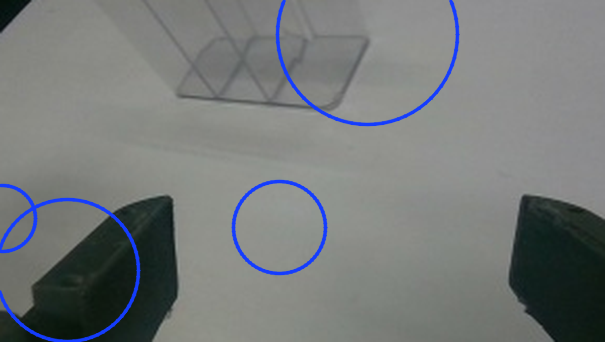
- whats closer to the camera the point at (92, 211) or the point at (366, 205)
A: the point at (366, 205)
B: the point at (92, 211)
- A
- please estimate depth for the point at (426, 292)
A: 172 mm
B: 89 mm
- A
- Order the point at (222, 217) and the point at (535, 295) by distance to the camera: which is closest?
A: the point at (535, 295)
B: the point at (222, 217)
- A
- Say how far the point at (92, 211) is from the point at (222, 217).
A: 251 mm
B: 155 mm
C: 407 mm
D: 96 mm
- D
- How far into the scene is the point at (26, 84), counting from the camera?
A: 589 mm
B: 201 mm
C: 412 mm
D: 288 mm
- C
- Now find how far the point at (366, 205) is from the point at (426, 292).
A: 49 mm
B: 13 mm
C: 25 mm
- A
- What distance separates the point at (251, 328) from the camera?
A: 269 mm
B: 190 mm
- B
